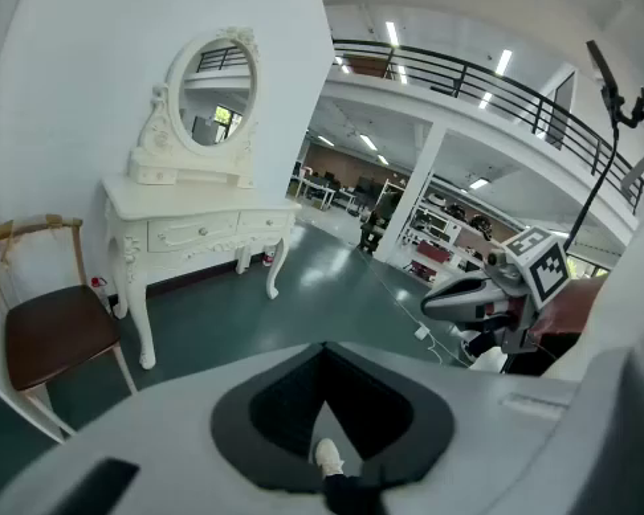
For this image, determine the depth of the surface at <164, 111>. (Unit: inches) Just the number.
25.2
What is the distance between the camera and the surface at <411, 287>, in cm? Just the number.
291.7
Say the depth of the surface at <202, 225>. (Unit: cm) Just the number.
72.6
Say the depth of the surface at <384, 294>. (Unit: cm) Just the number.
239.9
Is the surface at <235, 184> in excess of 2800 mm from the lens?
No
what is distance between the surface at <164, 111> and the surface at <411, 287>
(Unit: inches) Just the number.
129.7
